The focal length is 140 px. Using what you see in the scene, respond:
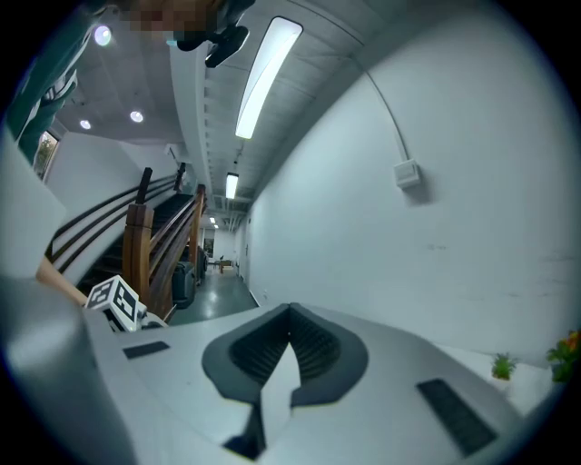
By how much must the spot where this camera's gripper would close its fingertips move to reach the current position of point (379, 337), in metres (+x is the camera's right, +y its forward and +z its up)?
(0.312, 0.251, -0.297)

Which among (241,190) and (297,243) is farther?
(241,190)

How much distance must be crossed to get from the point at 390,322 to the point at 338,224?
1.783 ft

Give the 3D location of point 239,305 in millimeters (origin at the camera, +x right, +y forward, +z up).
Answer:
(-941, 2275, -1286)

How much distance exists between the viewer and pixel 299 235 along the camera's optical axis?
1.164m

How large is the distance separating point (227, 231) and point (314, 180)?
4028 mm

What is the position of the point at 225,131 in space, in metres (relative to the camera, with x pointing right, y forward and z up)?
(-0.905, 1.535, 1.460)

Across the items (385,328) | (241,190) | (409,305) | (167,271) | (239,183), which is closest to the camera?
(409,305)

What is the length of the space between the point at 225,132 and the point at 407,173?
2165mm

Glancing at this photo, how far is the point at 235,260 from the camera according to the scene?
14.396 ft

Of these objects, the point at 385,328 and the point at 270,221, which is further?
the point at 270,221

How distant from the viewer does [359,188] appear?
0.630 meters

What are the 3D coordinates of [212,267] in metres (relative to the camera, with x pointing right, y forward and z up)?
(-2.518, 4.050, -1.033)

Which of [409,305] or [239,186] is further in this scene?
[239,186]

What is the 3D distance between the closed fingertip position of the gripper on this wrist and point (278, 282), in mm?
1473

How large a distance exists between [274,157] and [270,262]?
1.744 metres

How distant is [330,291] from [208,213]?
4.259 meters

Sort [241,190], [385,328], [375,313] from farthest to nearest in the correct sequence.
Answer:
[241,190] > [375,313] > [385,328]

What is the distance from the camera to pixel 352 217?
0.660 meters

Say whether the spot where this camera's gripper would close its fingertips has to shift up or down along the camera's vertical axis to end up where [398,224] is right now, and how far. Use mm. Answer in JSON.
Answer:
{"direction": "up", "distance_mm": 95}

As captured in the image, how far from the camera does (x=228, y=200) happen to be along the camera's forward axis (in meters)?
3.758

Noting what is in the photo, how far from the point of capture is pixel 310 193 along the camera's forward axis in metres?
1.056

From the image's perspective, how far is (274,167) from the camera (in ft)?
6.775

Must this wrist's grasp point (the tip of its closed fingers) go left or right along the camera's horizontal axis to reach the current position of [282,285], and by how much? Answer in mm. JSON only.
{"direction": "left", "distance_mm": 73}

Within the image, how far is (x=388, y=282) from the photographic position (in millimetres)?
456

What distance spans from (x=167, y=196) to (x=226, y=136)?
3259 mm

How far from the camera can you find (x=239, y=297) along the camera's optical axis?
2.654m
